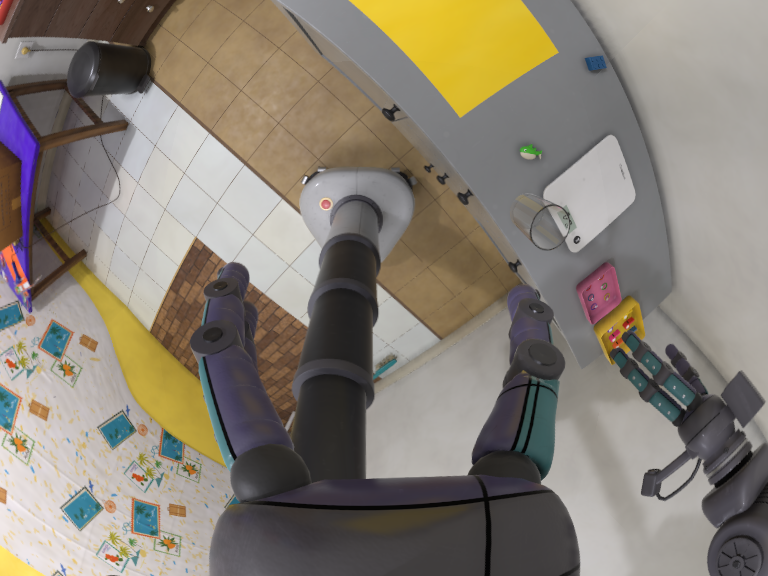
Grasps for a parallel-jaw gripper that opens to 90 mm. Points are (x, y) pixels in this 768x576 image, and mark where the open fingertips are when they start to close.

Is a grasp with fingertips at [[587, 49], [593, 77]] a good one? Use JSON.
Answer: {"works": true}

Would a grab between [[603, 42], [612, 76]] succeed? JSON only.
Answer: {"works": false, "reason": "misses"}

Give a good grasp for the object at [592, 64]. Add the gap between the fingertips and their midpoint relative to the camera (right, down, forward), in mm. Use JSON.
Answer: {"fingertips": [[590, 51], [597, 74]], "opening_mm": 46, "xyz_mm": [388, -416, 318]}

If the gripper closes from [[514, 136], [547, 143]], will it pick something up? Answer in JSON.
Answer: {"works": false, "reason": "slips"}

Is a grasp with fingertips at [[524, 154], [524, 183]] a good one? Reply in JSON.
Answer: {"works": false, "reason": "finger_hits_object"}

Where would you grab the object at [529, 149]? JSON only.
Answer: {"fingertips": [[523, 137], [528, 168]]}

